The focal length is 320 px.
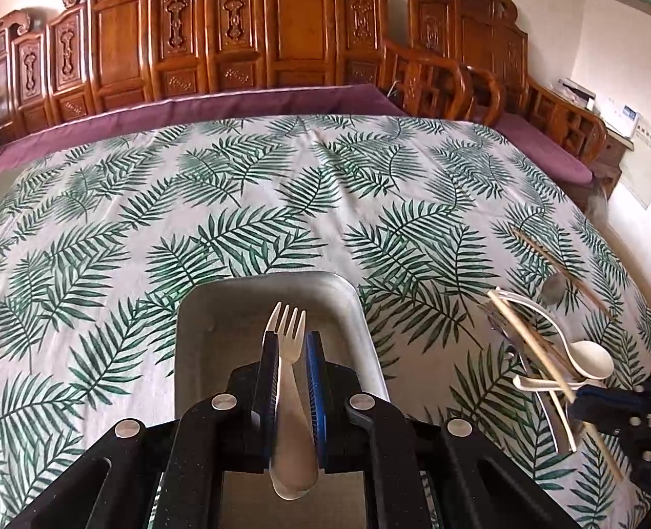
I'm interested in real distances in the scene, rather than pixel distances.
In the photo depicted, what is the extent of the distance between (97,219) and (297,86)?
1.000 m

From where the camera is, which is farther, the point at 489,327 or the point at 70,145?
the point at 70,145

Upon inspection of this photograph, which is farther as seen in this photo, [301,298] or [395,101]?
[395,101]

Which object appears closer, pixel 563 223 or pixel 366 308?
pixel 366 308

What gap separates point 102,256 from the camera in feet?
0.928

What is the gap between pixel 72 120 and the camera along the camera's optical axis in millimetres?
882

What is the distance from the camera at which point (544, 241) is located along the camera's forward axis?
379 mm

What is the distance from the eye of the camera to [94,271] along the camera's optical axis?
0.869 ft

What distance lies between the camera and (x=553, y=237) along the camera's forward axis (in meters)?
0.389

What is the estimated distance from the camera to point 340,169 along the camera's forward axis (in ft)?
1.420

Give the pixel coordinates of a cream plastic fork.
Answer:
(291,352)

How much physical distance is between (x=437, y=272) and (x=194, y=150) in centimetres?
39.8

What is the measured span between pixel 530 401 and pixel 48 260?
0.533 metres

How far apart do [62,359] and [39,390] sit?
0.039 meters

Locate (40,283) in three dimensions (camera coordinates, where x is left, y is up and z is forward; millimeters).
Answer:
(317, -22, 245)

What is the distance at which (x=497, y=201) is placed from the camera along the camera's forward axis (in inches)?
16.92

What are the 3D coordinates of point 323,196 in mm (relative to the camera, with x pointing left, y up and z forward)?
(2, 85, 386)

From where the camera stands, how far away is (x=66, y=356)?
0.660 ft

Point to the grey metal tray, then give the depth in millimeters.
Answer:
(360,314), 208 millimeters
